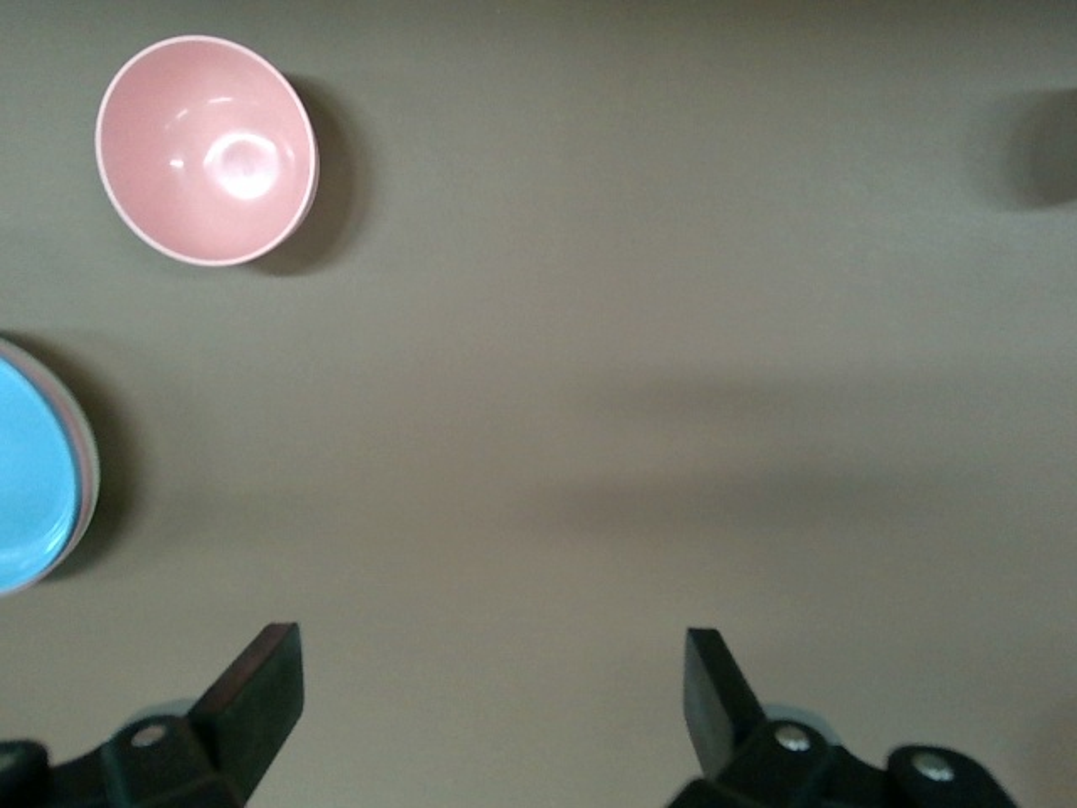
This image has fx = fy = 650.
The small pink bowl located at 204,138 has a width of 5.3 inches.
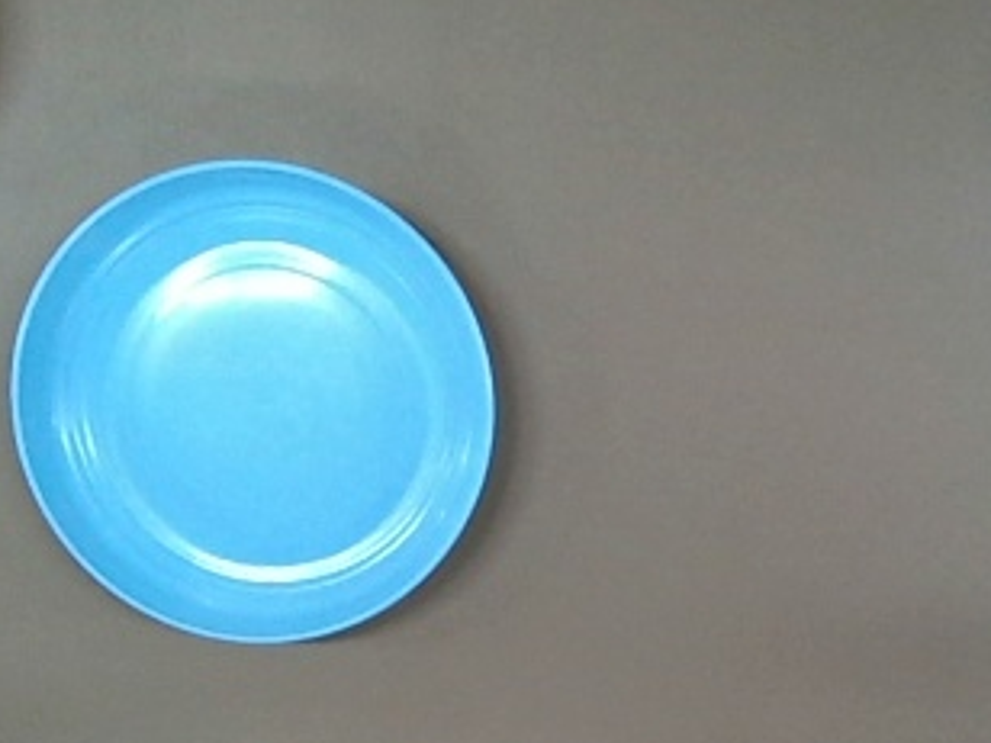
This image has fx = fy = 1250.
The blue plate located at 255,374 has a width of 7.8 inches.
